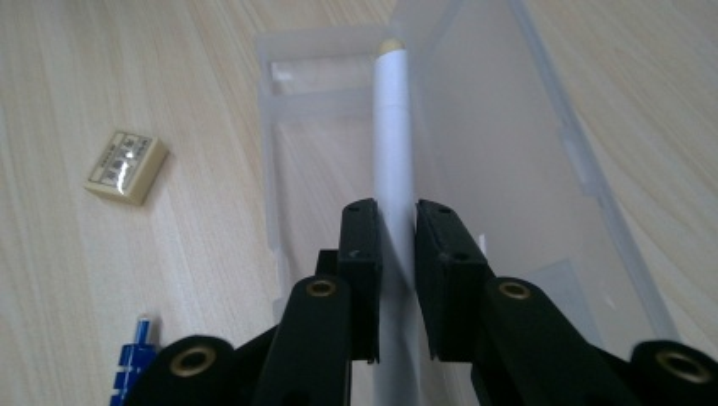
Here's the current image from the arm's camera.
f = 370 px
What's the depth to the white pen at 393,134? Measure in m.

roughly 0.096 m

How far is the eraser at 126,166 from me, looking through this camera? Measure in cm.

roughly 16.6 cm

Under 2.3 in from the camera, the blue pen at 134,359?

no

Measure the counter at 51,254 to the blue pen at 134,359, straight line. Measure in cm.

roughly 6.7 cm

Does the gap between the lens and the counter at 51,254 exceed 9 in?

no

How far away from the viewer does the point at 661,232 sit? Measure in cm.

roughly 18.2 cm

